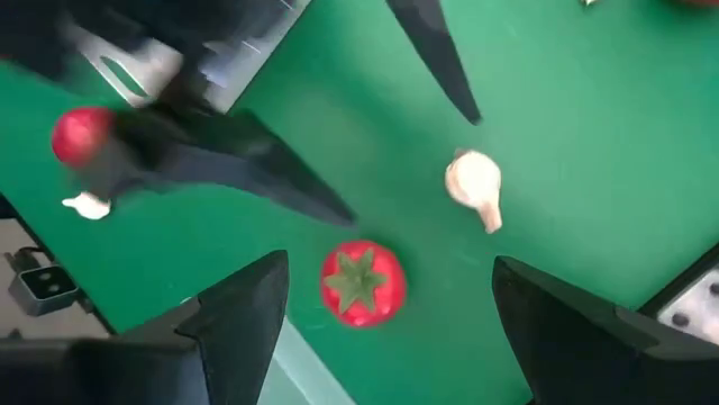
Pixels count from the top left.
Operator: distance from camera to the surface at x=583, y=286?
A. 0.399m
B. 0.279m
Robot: B. 0.279m
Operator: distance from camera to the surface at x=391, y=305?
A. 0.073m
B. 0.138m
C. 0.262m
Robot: C. 0.262m
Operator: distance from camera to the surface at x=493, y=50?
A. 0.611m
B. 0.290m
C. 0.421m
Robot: B. 0.290m
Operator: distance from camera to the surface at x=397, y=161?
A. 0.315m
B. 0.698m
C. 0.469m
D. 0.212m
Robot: A. 0.315m
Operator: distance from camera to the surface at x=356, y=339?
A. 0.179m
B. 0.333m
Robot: B. 0.333m
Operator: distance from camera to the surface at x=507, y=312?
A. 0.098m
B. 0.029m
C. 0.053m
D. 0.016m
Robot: A. 0.098m
